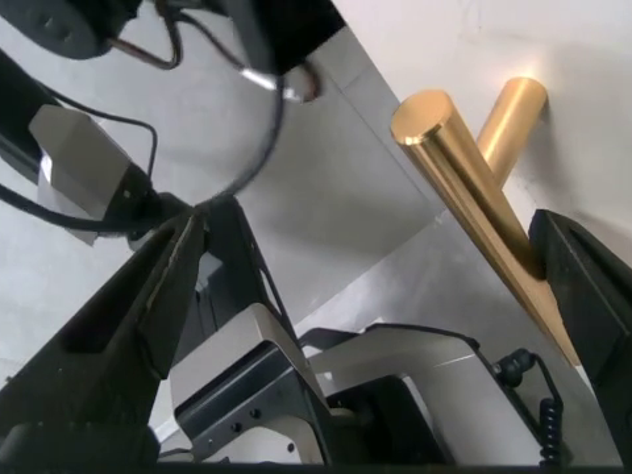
The camera is separated from the spot at pixel <445, 366> by 54.0 centimetres.
In this photo, of the spot at pixel <419, 237> and the spot at pixel <13, 300>, the more distant one is the spot at pixel <419, 237>.
Looking at the spot at pixel <493, 339> and the spot at pixel <184, 90>, the camera sits closer to the spot at pixel <184, 90>.
Relative to the camera, the spot at pixel <20, 346> sits at a depth of 81.2 centimetres.
In this image, the depth of the spot at pixel <295, 181> is roughly 78.8 centimetres.
The 3D distance between the spot at pixel <20, 346> and the spot at pixel <13, 300> comes to 12.3 centimetres.
